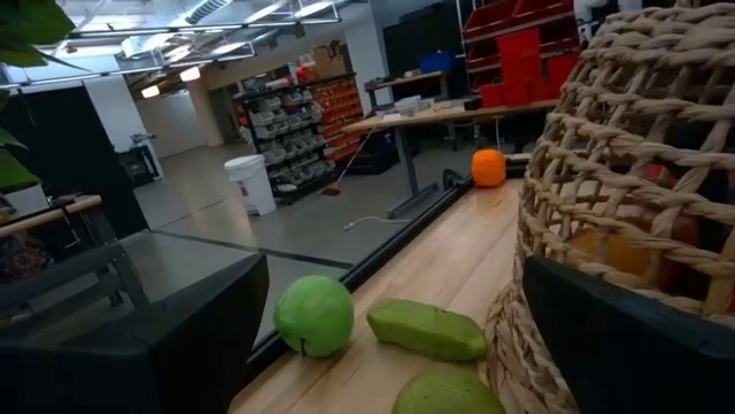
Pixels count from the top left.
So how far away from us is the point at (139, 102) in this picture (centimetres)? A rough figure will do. 532 cm
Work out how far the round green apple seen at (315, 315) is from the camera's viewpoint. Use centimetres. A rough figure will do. 35 cm
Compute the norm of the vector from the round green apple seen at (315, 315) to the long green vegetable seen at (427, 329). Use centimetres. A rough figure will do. 11 cm
